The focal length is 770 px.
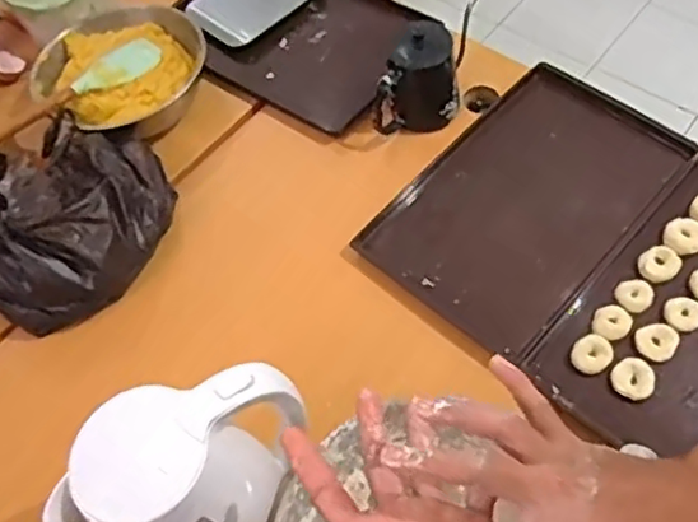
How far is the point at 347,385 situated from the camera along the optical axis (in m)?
0.847

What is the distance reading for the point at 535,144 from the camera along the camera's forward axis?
3.046 feet

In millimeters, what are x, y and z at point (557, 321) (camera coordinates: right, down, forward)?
(225, 65, 813)

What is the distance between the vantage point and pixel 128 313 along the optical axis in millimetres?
909

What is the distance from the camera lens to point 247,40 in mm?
1101

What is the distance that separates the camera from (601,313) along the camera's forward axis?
80.4 cm

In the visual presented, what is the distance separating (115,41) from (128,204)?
0.261 m

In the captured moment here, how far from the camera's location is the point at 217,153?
3.254 feet

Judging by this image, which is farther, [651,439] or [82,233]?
[82,233]

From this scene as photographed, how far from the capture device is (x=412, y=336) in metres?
0.842

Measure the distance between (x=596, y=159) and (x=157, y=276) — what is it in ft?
1.775

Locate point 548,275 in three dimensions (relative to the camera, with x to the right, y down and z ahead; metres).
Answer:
(0.224, 0.016, 0.848)

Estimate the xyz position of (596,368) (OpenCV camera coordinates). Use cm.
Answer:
(25.6, 11.1, 77.6)

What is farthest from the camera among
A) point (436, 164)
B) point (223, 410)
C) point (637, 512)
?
point (436, 164)

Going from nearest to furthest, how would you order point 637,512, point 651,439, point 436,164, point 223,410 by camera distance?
point 637,512 < point 223,410 < point 651,439 < point 436,164

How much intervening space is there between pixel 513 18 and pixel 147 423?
5.522 ft

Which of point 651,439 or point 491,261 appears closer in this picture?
point 651,439

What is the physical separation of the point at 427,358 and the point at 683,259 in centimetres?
30.4

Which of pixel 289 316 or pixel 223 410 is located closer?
pixel 223 410

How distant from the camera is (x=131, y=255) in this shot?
0.872m

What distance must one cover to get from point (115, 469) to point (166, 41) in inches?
24.78

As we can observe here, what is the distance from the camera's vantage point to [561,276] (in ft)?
2.766

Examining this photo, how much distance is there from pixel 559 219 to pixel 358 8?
0.437 m
